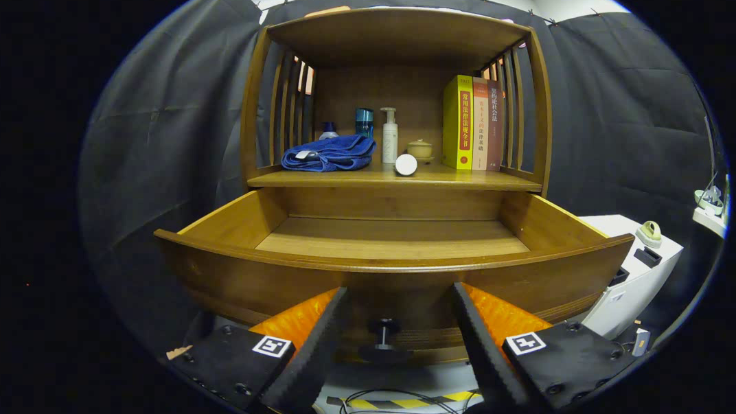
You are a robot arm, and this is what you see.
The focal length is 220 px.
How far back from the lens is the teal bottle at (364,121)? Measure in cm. Maybe 59.3 cm.
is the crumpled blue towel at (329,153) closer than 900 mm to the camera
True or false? True
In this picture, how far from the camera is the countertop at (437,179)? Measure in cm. It's roughly 35.0 cm from the lens.
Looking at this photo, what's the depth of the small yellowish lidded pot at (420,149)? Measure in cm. I'd estimate 58.2 cm.
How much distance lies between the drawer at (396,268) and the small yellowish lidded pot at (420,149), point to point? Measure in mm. Looks like 514 mm.
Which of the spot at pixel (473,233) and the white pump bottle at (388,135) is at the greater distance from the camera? My answer is the white pump bottle at (388,135).
